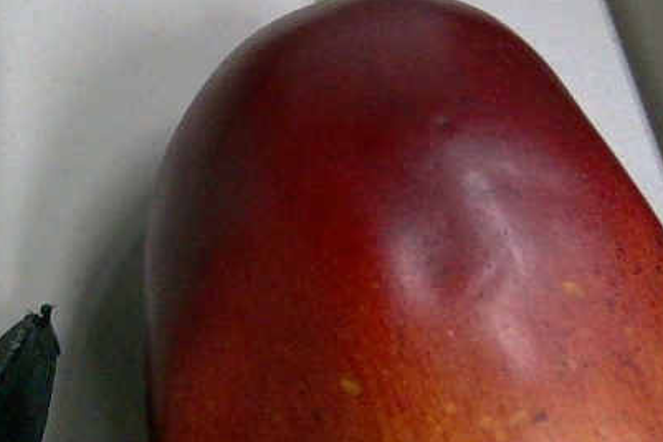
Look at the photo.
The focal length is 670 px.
Which horizontal and vertical shift centers the end effector on the mango at (443, 307) in mm? Answer: right by 8; up by 28
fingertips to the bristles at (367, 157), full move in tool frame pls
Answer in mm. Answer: not in this picture
